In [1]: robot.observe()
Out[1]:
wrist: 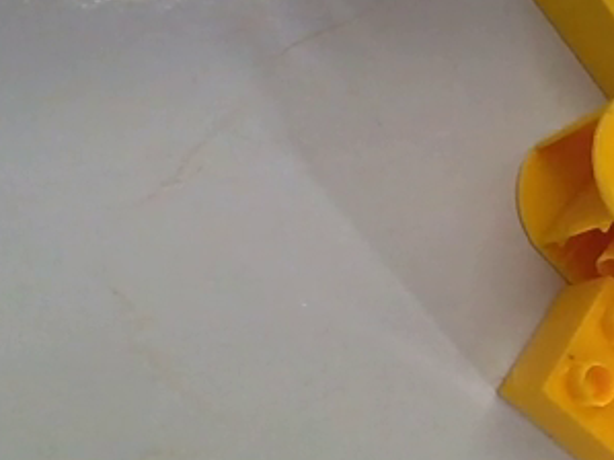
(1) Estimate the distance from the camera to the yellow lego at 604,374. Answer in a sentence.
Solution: It's roughly 16.2 cm from the lens.
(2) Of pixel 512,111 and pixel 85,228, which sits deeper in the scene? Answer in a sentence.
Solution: Pixel 512,111 is the farther one.
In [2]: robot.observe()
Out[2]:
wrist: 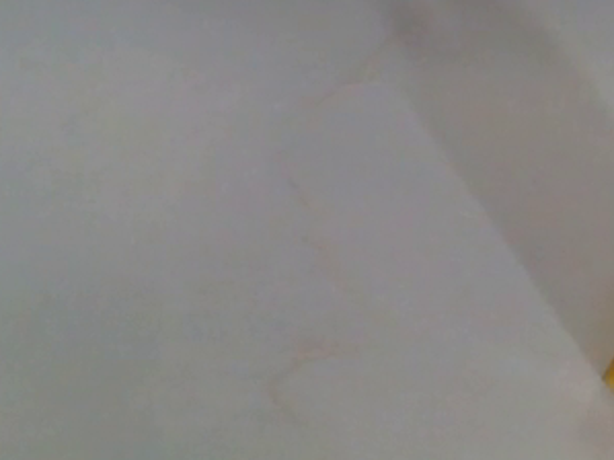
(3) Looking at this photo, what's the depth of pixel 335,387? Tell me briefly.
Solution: 15.7 cm or so.
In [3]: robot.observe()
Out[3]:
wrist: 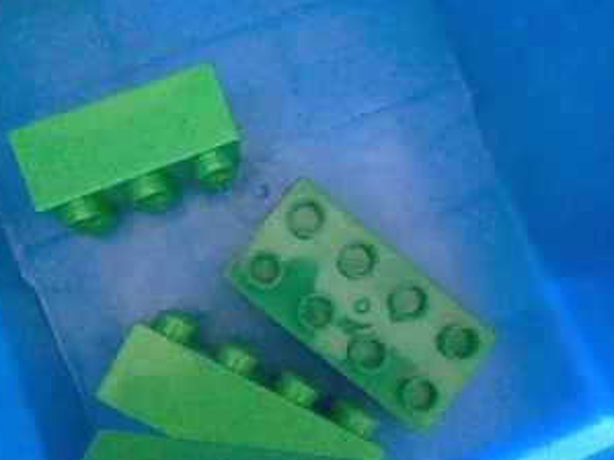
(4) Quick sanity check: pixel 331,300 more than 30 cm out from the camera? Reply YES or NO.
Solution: NO.
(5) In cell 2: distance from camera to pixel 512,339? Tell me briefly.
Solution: Close to 16.8 cm.
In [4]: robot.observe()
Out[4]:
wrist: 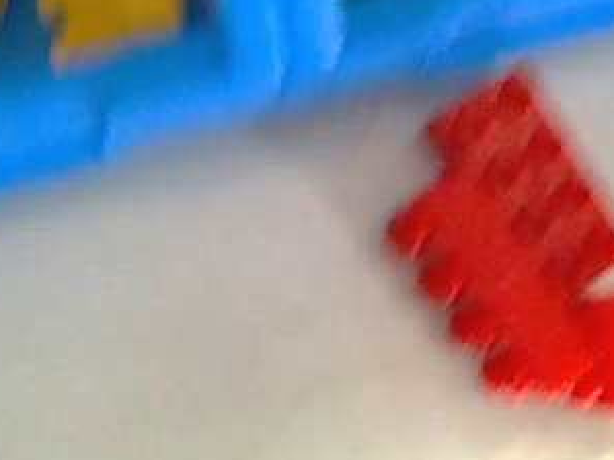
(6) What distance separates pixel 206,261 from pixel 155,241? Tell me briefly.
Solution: Close to 1.5 cm.
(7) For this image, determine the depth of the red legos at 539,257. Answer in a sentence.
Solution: I'd estimate 21.2 cm.
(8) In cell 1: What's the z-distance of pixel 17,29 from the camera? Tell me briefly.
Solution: Maybe 16.5 cm.
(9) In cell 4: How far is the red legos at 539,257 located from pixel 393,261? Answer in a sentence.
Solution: It's about 4.4 cm.
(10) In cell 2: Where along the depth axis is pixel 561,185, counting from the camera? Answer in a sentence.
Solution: It's 17.5 cm away.
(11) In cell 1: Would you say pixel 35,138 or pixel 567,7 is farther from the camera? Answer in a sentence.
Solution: My answer is pixel 567,7.
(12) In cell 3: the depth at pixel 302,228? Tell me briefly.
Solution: About 19.3 cm from the camera.
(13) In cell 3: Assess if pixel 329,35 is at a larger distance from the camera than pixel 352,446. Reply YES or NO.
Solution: YES.
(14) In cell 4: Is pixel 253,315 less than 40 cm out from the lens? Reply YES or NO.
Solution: YES.
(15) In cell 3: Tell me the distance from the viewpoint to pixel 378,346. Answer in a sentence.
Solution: The depth is 19.2 cm.
